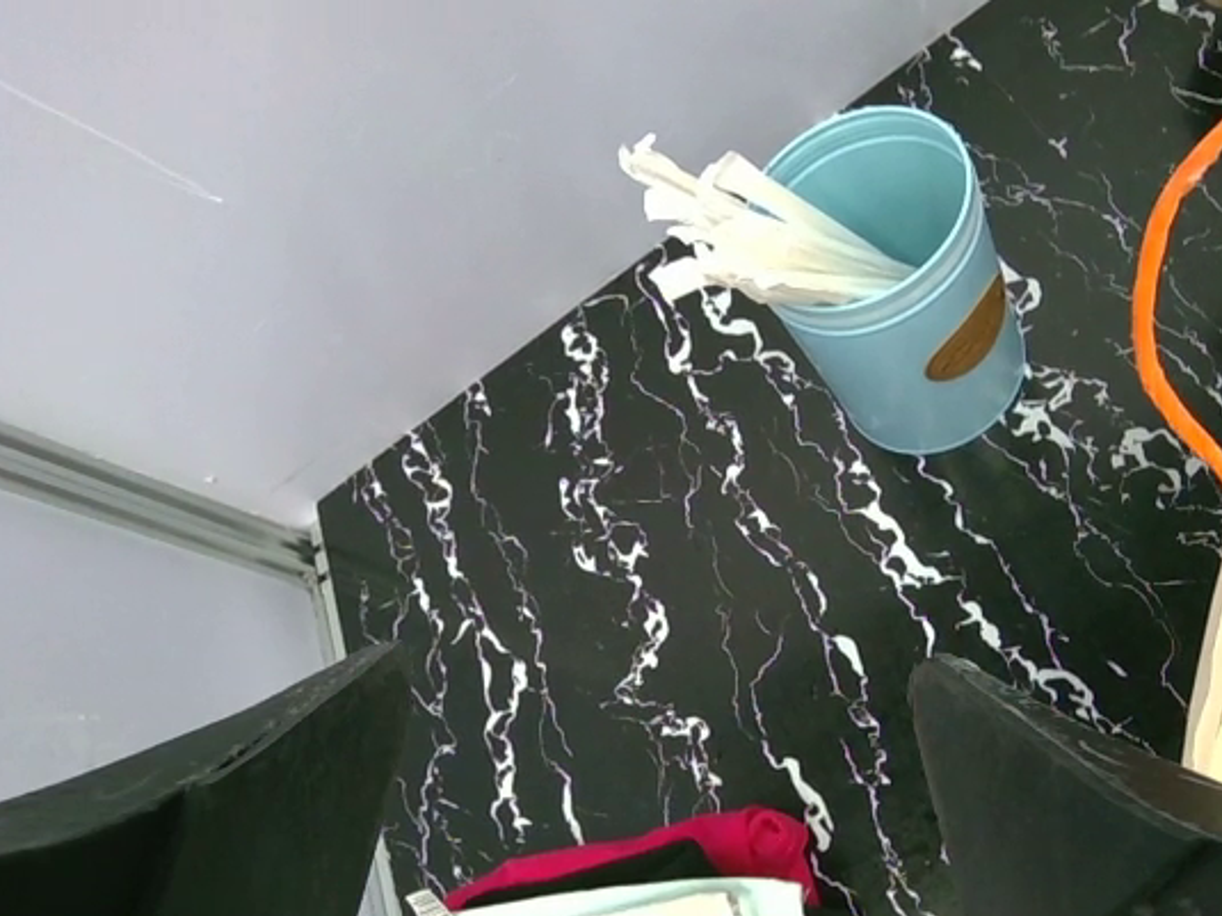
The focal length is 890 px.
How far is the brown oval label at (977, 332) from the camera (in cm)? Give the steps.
True size ≈ 4.7 cm
Edge pixels: (940, 380), (1004, 300)
Apparent size = √((1004 − 940)² + (380 − 300)²) = 102 px
Distance from the camera = focal length × true size / apparent size = 890 × 4.7 / 102 = 41.0 cm
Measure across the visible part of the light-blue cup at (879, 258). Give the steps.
True size ≈ 18.0 cm
Edge pixels: (839, 114), (934, 450)
Apparent size = √((934 − 839)² + (450 − 114)²) = 349 px
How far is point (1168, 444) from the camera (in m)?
0.444
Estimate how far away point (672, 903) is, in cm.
42.4
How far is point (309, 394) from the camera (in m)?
0.647
